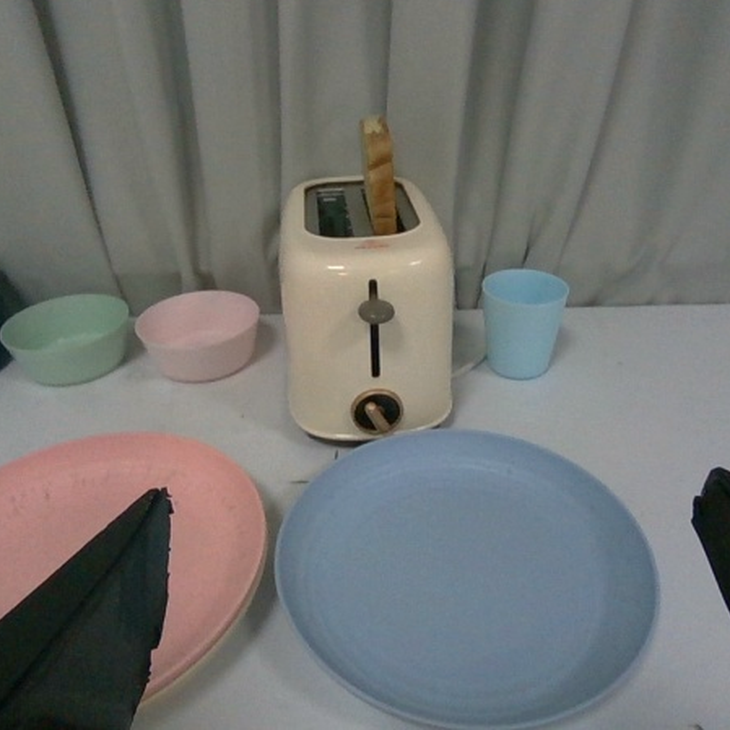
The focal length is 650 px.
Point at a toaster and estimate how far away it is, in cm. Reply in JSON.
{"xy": [366, 299], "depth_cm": 45.6}
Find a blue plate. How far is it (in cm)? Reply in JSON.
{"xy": [464, 576], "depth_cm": 40.1}
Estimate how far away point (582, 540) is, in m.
0.420
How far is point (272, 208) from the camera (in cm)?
63.6
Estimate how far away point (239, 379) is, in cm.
61.3
